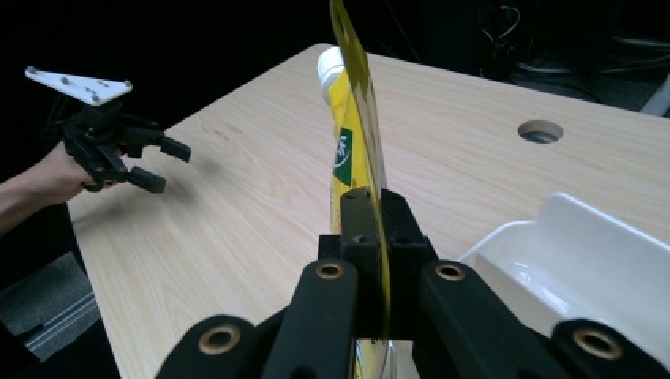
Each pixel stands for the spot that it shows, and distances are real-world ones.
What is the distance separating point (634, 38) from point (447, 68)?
827mm

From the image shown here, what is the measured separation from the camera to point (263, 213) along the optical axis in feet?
1.426

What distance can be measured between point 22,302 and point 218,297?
1.527 m

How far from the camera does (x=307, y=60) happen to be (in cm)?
73.7

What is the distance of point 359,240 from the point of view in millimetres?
80

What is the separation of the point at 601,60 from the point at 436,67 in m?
0.623

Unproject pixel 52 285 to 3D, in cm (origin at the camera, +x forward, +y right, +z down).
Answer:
(137.6, -113.7, 38.7)

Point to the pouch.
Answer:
[359, 150]

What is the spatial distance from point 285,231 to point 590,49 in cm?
158.5

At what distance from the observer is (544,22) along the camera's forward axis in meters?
1.542

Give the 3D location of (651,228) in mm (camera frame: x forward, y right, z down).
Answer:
(304, 282, 35)

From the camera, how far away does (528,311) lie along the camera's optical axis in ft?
0.789

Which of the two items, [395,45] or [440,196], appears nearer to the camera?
[440,196]

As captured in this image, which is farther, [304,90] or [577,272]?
[304,90]

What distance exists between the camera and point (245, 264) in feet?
1.260

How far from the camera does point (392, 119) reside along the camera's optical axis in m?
0.511

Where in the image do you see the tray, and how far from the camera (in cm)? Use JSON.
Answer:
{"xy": [585, 261], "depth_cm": 24.8}

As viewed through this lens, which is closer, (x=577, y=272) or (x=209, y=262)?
(x=577, y=272)

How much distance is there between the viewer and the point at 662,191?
0.325m
